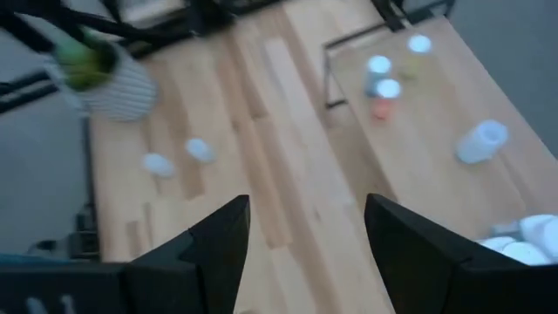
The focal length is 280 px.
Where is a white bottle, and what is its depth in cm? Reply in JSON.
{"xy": [479, 145], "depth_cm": 31.7}
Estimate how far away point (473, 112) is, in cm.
38.1
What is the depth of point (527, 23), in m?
1.488
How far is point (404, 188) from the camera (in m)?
0.364
